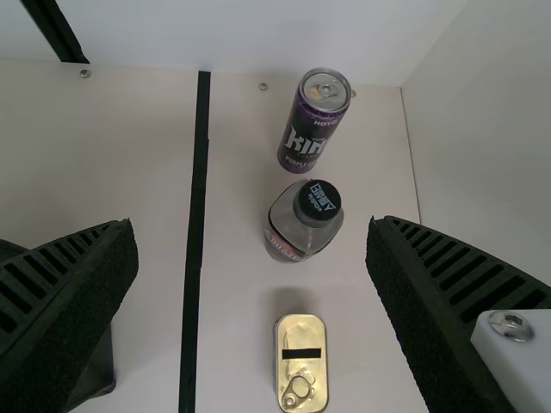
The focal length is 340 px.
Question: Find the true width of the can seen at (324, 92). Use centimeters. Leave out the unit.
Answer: 5.1

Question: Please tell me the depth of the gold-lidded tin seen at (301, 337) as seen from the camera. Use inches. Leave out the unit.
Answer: 14.4

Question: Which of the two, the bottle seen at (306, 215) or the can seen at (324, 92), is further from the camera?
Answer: can

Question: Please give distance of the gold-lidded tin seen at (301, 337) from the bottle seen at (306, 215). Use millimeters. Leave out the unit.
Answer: 158

